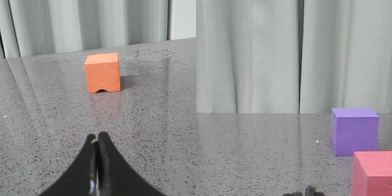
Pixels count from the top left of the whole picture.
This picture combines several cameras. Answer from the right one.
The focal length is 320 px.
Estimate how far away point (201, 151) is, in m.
0.49
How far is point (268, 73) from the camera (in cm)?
68.4
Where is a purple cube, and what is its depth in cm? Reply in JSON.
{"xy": [354, 129], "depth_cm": 46.2}
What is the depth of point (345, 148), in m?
0.47
